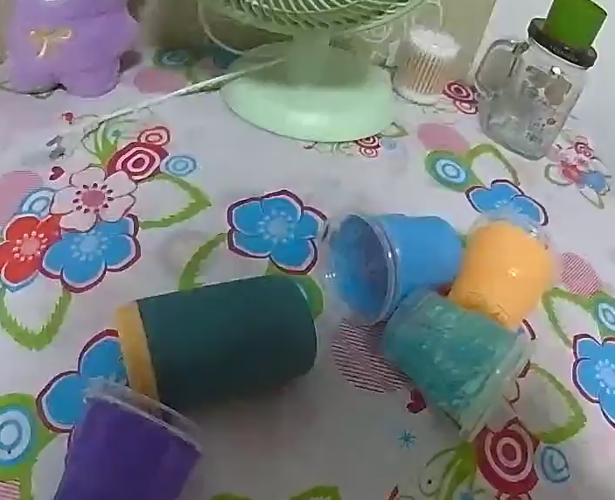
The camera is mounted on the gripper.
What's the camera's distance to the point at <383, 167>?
0.487 metres.
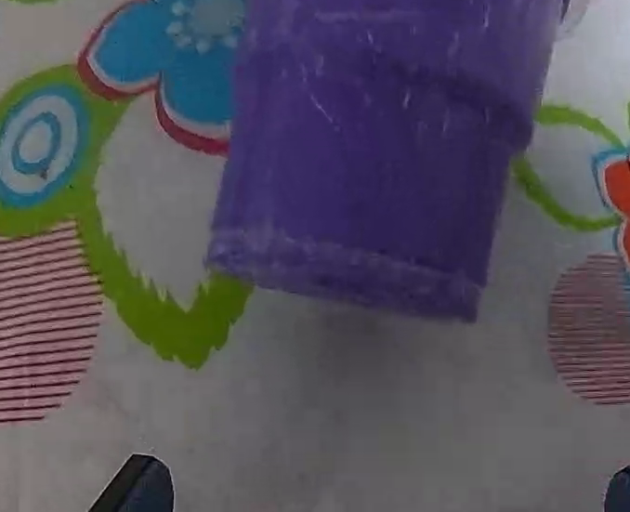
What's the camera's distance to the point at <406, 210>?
0.085 metres.
